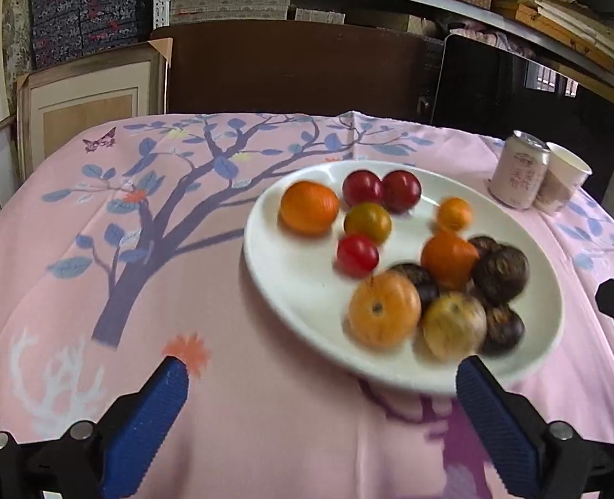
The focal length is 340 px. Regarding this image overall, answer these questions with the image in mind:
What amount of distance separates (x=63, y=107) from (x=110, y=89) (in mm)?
208

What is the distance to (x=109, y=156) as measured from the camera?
39.5cm

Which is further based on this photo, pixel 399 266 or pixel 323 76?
pixel 323 76

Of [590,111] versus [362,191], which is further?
[590,111]

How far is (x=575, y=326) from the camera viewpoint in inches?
9.01

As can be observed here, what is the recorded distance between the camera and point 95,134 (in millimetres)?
452

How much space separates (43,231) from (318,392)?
0.985 feet

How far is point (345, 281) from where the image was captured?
24.6 cm

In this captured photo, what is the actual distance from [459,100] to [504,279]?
973mm

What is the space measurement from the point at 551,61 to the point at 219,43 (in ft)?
4.071

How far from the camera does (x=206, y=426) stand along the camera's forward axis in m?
0.161

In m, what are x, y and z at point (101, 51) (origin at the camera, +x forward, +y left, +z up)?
(0.842, 0.703, 0.680)

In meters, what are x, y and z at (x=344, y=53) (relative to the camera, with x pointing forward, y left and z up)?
(0.944, -0.111, 0.628)

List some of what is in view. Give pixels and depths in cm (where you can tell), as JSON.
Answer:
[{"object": "white plate", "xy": [283, 284]}, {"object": "can", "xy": [518, 172], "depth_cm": 34.8}]

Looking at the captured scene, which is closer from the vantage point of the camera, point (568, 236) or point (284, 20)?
point (568, 236)

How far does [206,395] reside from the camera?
0.174m

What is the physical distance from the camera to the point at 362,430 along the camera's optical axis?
16.6 cm

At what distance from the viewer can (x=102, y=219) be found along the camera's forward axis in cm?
28.9
